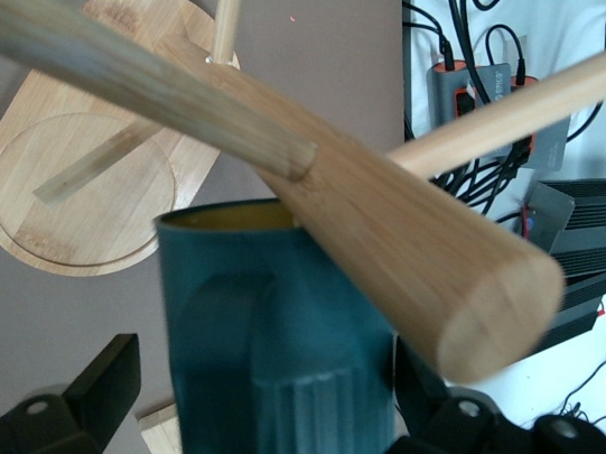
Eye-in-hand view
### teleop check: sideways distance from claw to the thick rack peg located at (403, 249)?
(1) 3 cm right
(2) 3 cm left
1

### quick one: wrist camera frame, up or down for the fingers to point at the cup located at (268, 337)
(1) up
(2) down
1

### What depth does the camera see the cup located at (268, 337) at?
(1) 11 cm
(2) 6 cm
1

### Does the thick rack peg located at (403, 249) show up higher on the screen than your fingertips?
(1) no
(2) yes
2

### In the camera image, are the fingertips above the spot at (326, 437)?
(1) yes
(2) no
1

